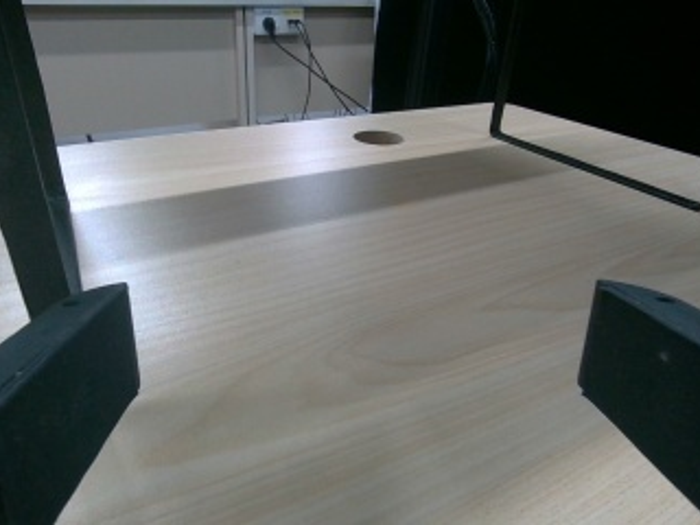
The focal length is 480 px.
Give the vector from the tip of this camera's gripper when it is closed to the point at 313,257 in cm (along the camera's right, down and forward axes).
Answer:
(-2.7, -1.2, 21.3)

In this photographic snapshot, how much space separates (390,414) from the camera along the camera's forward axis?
209 mm

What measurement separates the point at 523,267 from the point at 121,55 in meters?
1.296

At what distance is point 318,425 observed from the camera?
0.660 ft

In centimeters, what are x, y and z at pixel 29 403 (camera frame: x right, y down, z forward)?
(-4.2, 1.9, 6.0)

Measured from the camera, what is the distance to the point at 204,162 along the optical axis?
1.579ft

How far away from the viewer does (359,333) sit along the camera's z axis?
10.13 inches

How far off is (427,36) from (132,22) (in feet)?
2.952

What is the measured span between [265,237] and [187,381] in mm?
151

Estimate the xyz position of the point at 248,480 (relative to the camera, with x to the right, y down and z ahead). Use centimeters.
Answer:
(-3.8, 8.2, 17.6)

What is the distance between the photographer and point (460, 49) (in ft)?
5.123

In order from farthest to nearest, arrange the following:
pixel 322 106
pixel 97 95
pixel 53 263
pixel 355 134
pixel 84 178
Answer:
1. pixel 322 106
2. pixel 97 95
3. pixel 355 134
4. pixel 84 178
5. pixel 53 263

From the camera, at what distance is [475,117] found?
0.714 meters

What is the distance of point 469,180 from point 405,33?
135.3 centimetres

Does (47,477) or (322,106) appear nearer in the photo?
(47,477)

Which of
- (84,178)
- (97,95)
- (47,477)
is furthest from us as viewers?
(97,95)

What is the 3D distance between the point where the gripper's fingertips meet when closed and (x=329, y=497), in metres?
0.098

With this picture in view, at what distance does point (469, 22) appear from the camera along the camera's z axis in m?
1.507

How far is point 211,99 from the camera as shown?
55.83 inches

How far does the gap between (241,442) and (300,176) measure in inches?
12.26

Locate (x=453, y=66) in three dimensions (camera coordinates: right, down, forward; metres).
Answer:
(0.343, -0.652, 1.609)

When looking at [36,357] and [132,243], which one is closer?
[36,357]

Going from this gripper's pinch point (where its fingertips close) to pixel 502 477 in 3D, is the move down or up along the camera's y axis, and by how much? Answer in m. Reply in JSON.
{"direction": "down", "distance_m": 0.075}

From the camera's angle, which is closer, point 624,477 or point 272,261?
point 624,477

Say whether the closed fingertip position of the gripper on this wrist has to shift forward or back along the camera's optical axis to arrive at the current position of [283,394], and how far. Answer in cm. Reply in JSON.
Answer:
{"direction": "forward", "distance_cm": 10.1}

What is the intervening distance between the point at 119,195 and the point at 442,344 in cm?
30.8

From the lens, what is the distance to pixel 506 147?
0.583m
